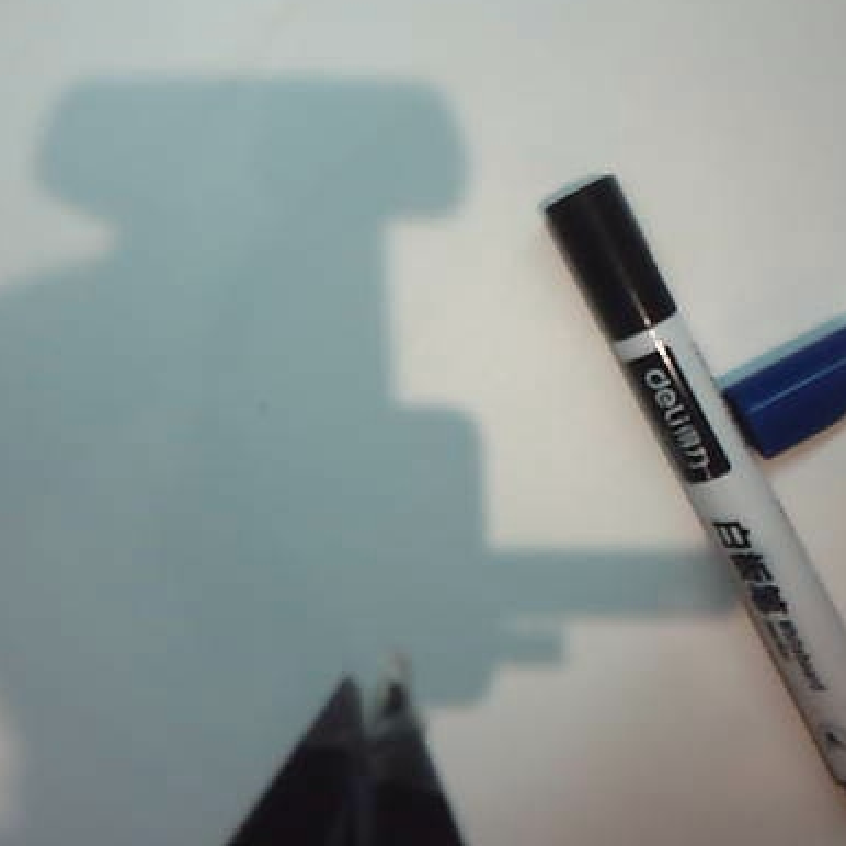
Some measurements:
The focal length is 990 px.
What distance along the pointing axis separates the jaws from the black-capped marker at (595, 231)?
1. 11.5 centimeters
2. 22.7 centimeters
1

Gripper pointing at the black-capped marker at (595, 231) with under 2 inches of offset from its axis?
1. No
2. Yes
2

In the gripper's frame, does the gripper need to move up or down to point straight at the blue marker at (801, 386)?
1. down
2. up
1

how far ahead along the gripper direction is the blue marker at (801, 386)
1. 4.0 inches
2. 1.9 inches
1

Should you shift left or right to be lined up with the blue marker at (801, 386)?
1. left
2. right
2

